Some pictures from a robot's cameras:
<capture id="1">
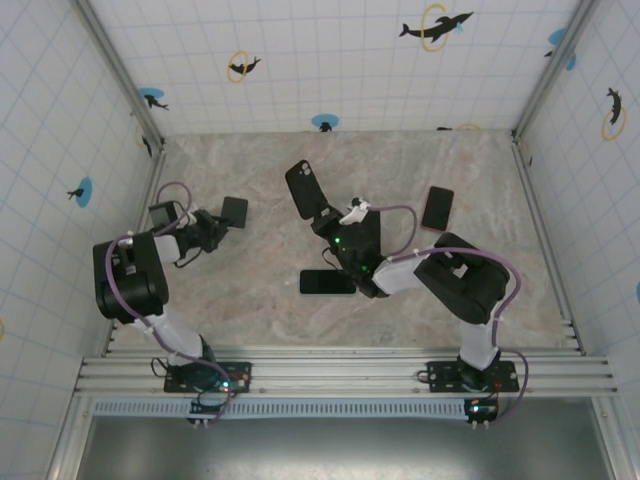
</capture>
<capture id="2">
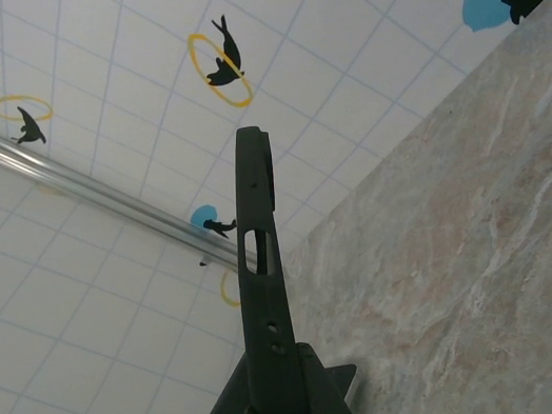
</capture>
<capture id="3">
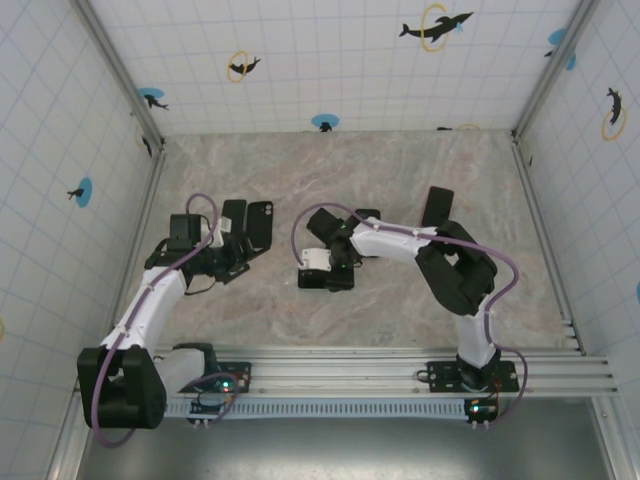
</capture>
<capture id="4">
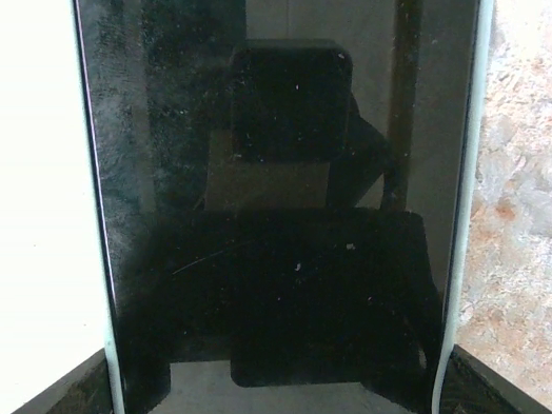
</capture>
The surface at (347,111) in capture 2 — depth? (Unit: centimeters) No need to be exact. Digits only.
52

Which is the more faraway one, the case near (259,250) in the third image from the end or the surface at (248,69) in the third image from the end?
surface at (248,69) in the third image from the end

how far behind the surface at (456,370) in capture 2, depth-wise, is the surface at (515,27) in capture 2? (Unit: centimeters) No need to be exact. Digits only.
13

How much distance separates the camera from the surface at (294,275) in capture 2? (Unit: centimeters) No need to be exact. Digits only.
66

